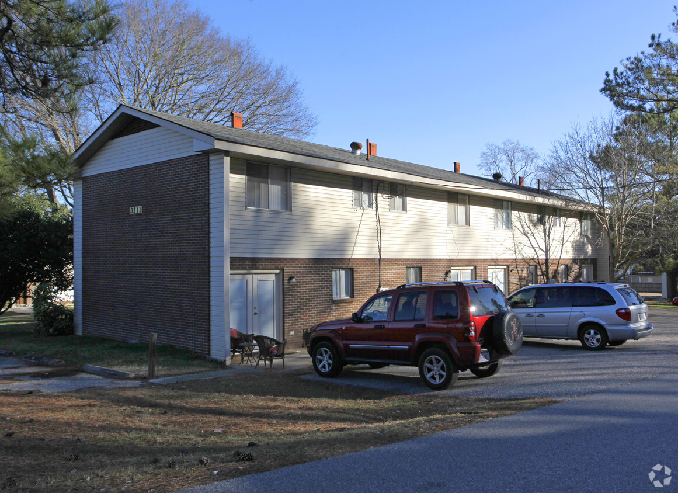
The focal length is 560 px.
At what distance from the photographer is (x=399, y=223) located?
19.3m

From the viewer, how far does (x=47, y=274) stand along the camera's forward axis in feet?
68.1

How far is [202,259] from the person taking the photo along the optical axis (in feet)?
46.7

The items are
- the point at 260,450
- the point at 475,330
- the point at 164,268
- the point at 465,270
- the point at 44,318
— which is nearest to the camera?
the point at 260,450

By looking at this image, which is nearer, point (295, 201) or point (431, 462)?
point (431, 462)

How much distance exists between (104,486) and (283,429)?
3.00m

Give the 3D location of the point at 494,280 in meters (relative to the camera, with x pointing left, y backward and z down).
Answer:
(-6.66, -23.80, 1.46)

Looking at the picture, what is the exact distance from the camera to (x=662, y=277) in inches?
1560

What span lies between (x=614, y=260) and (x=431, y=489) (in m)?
24.8

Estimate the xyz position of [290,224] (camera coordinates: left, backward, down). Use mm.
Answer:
(1374, -15742, -621)

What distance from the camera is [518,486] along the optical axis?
4.75 metres

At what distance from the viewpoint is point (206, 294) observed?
14070 mm

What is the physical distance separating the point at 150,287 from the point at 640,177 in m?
22.6

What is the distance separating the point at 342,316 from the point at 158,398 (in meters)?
8.30

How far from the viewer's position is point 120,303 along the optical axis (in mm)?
16953

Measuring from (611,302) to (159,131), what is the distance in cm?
1291

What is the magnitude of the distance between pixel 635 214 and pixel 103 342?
23274 mm

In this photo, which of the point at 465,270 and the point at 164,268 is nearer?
the point at 164,268

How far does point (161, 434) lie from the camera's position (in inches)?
293

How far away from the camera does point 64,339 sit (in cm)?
1739

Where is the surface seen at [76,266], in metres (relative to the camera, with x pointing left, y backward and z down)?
(8.87, -18.75, 0.68)

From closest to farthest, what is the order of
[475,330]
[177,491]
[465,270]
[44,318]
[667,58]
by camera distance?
[177,491], [475,330], [44,318], [465,270], [667,58]

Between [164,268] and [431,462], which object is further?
[164,268]
